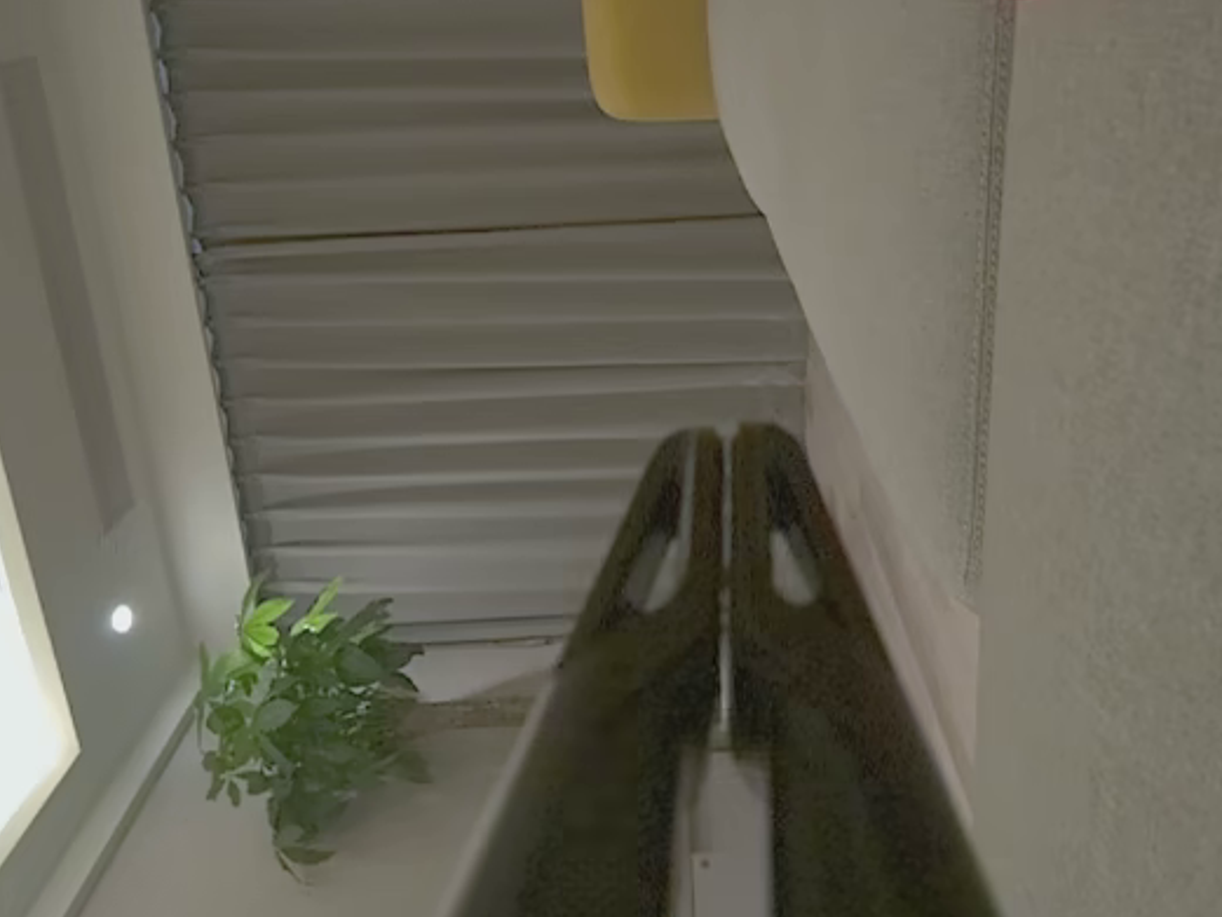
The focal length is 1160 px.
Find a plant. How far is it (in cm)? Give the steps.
Pixel: (301, 707)
Endpoints: (202, 739), (405, 716)
Apparent span = √((405 - 202)² + (739 - 716)²) = 204 px
Physical span ≈ 58.6 cm
Depth = focal length × physical span / apparent span = 1160 × 58.6 / 204 = 333.2 cm
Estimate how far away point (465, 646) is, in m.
4.331
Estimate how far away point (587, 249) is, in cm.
381.9
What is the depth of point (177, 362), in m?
3.848
